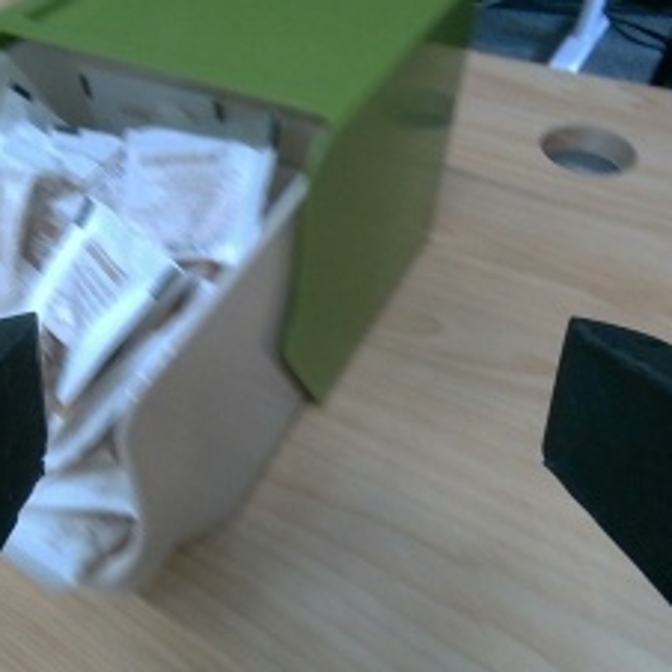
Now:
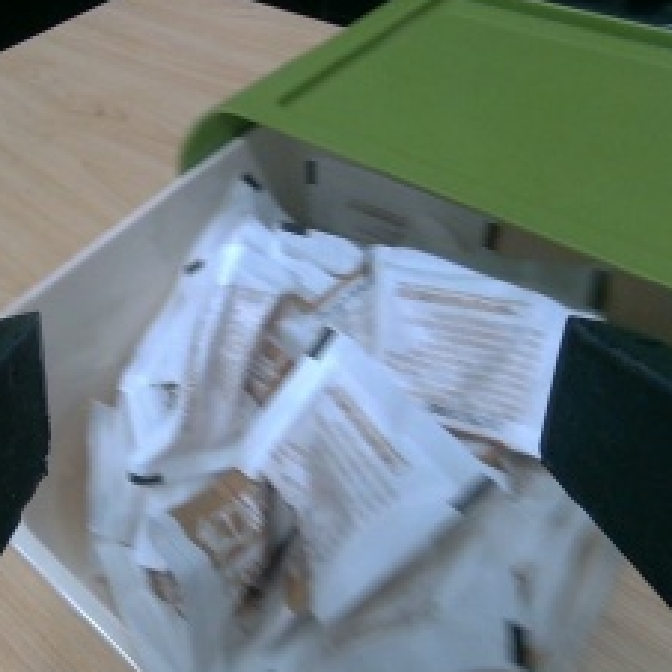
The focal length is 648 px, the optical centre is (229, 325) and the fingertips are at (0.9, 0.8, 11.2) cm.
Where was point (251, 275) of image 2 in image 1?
[12, 157]
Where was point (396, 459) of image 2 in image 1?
[121, 276]
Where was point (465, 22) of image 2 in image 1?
out of view
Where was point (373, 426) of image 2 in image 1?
[111, 260]
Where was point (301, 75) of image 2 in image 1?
out of view
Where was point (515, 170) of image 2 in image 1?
[209, 47]
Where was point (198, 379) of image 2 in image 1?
out of view
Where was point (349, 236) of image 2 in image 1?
[112, 131]
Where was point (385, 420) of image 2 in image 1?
[120, 255]
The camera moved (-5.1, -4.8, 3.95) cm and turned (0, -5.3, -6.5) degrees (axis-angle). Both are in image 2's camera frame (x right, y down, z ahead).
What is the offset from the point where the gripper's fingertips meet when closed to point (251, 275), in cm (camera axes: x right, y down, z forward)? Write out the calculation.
Same point in image 1: (12, 157)
Lens distortion: small
Corrected for the turn = (12, 157) rotated by (0, 5.3, 6.5) degrees = (96, 142)
Parallax in x = 96 - 251 = -155 px
Pixels from centre = 96 - 229 = -133 px
Depth = (focal length · move right - pixels from centre · move ahead) / parallax = (648 · (-5.1) - (-133) · 3.95) / (-155) = (-3304.8 - (-525.35)) / (-155) = -2779.45 / (-155) = 17.9 cm
Right of the camera = (x - centre x) · depth / focal length = (251 - 229) · 17.9 / 648 = 0.6 cm
Down from the camera = (y - centre y) · depth / focal length = (275 - 325) · 17.9 / 648 = -1.4 cm
From the fingertips = (right, down, depth) - fingertips = (0.6, -1.4, 17.9) - (0.9, 0.8, 11.2) = (-0.3, -2.2, 6.7) cm
If I closed now, would that point be between the fingertips? no
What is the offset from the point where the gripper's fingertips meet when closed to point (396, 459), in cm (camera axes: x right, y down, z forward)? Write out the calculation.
Same point in image 1: (121, 276)
Lens distortion: small
Corrected for the turn = (121, 276) rotated by (0, 5.3, 6.5) degrees = (188, 268)
Parallax in x = 188 - 396 = -208 px
Pixels from centre = 188 - 229 = -41 px
Depth = (focal length · move right - pixels from centre · move ahead) / parallax = (648 · (-5.1) - (-41) · 3.95) / (-208) = (-3304.8 - (-161.95)) / (-208) = -3142.85 / (-208) = 15.1 cm
Right of the camera = (x - centre x) · depth / focal length = (396 - 229) · 15.1 / 648 = 3.9 cm
Down from the camera = (y - centre y) · depth / focal length = (459 - 325) · 15.1 / 648 = 3.1 cm
From the fingertips = (right, down, depth) - fingertips = (3.9, 3.1, 15.1) - (0.9, 0.8, 11.2) = (3.0, 2.3, 3.9) cm
If I closed now, would that point be between the fingertips? no
